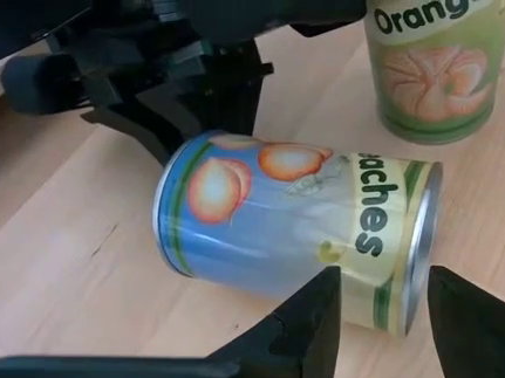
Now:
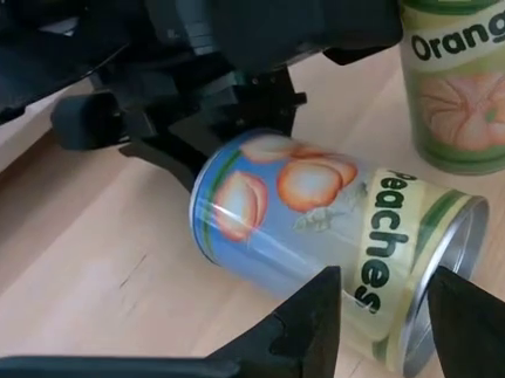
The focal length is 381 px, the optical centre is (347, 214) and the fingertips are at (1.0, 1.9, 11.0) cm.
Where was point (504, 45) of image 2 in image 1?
[460, 21]
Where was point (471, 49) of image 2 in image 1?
[430, 24]
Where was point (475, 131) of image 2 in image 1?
[434, 103]
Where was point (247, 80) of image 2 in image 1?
[215, 50]
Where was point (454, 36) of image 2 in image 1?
[413, 12]
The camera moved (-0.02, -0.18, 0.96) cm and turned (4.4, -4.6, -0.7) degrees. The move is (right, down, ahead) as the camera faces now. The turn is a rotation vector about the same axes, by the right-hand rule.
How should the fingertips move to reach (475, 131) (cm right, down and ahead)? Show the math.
Same point in image 1: (434, 103)
Lens distortion: small
With the camera's turn undone = (434, 103) rotated by (-4.4, 4.6, 0.7) degrees = (466, 133)
Parallax in x = 466 - 475 = -9 px, too small to triangulate
Estimated depth ≈ 17.2 cm
Right of the camera = (x - centre x) * depth / focal length = (475 - 347) * 17.2 / 381 = 5.8 cm
Down from the camera = (y - centre y) * depth / focal length = (131 - 214) * 17.2 / 381 = -3.7 cm
Offset = (right, down, depth) - fingertips = (5.8, -3.7, 17.2) - (1.0, 1.9, 11.0) = (4.8, -5.6, 6.2) cm
Would the fingertips close on that exact spot? no
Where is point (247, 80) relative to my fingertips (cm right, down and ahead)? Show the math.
Same point in image 1: (215, 50)
Lens distortion: small
With the camera's turn undone = (215, 50) rotated by (-4.4, 4.6, 0.7) degrees = (253, 86)
Parallax in x = 253 - 247 = 6 px, too small to triangulate
Estimated depth ≈ 15.1 cm
Right of the camera = (x - centre x) * depth / focal length = (247 - 347) * 15.1 / 381 = -4.0 cm
Down from the camera = (y - centre y) * depth / focal length = (80 - 214) * 15.1 / 381 = -5.3 cm
Offset = (right, down, depth) - fingertips = (-4.0, -5.3, 15.1) - (1.0, 1.9, 11.0) = (-5.0, -7.2, 4.1) cm
Would the fingertips close on that exact spot? no
